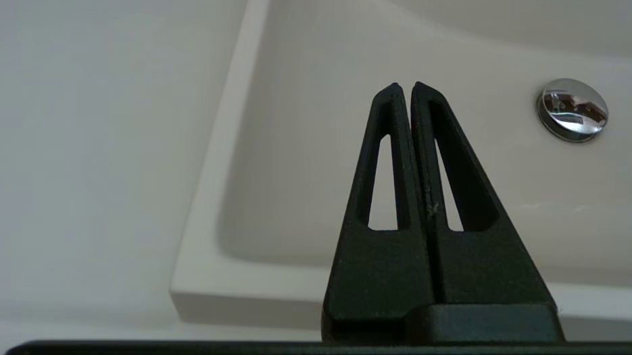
With the camera at the origin and axes x forward, y left, z up, what are the coordinates of the chrome drain plug in millimetres?
Answer: 440, -204, 16
